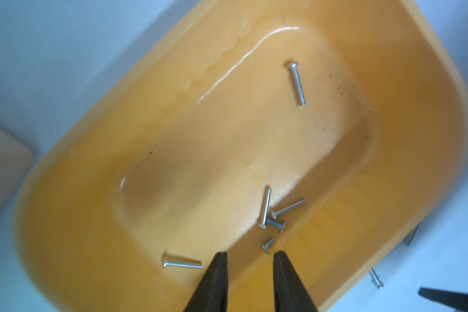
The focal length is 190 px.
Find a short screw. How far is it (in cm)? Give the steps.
Pixel: (167, 263)
Endpoints: (163, 262), (201, 264)
Span in pixels = √((201 − 163)² + (264 − 262)²) = 38 px
Actual span ≈ 3.2 cm
Depth = focal length × actual span / span in pixels = 190 × 3.2 / 38 = 16.0 cm
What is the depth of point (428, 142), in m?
0.13
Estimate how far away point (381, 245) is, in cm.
11.4
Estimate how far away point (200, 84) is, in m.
0.15
